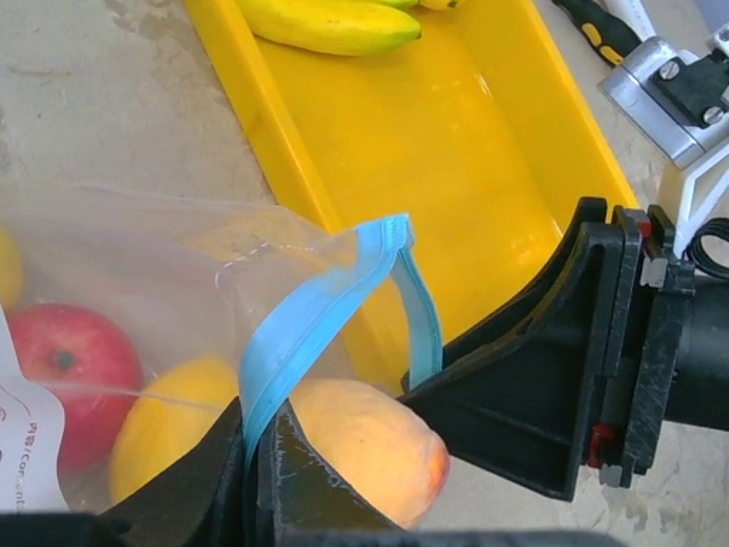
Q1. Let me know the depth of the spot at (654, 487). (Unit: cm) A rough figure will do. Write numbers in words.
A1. Forty-seven centimetres

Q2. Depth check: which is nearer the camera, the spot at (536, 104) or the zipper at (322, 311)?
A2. The zipper at (322, 311)

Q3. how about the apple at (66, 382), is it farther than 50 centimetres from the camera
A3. No

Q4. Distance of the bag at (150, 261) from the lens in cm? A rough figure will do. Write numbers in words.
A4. Thirty-four centimetres

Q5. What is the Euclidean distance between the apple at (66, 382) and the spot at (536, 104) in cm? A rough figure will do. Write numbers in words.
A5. Thirty-nine centimetres

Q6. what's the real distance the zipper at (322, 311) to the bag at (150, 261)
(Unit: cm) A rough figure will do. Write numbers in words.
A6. Twenty-four centimetres

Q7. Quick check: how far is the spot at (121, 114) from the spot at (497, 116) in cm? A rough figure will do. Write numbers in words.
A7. Twenty-nine centimetres

